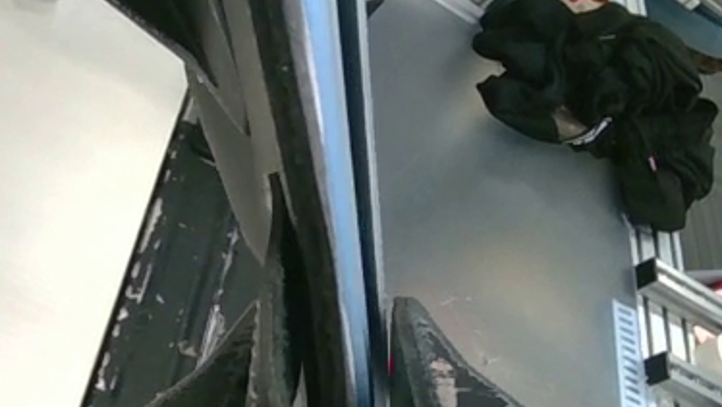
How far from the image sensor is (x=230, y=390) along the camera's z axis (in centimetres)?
9.9

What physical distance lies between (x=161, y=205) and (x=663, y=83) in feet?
1.966

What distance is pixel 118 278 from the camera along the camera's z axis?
0.537 m

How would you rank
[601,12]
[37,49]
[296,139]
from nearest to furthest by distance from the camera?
1. [296,139]
2. [37,49]
3. [601,12]

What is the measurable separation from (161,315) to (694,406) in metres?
0.548

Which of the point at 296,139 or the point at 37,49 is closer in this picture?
the point at 296,139

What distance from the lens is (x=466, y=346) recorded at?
68.7cm

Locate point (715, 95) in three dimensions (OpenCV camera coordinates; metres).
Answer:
(1.415, -0.432, 3.361)

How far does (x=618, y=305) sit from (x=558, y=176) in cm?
14.9

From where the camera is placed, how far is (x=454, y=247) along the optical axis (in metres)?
0.739

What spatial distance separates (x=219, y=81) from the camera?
183 millimetres

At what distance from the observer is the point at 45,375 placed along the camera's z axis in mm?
479

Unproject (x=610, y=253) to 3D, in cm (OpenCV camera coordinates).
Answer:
(26.0, 5.3, 87.6)

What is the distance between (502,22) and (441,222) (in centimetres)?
28.6

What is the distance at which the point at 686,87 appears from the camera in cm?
93.7

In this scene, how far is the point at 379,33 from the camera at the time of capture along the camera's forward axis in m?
0.829

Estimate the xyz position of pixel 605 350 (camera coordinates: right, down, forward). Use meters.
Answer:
(0.230, 0.139, 0.791)

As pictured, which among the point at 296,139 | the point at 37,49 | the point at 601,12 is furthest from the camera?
the point at 601,12

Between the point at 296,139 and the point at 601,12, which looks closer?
the point at 296,139

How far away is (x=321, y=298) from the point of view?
11.2 centimetres

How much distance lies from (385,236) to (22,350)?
1.026 feet
